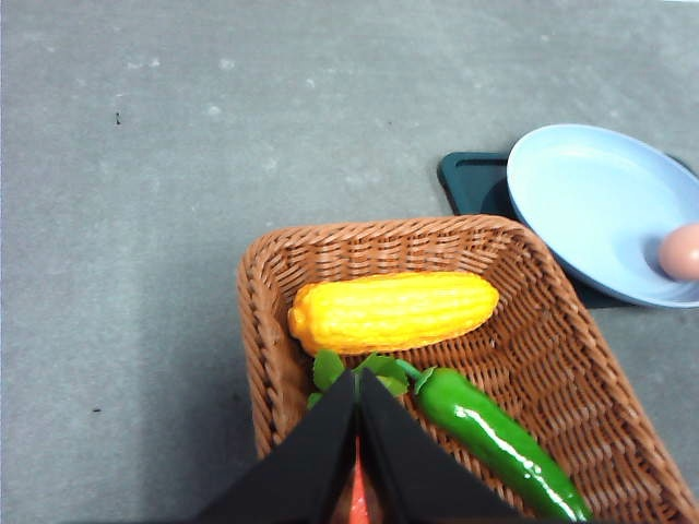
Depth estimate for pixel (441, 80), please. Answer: It's roughly 54.7 centimeters from the lens.
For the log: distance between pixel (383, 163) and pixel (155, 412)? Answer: About 27.6 centimeters apart.
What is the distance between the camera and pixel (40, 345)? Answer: Somewhere near 29.3 centimeters.
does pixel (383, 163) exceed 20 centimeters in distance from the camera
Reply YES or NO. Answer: YES.
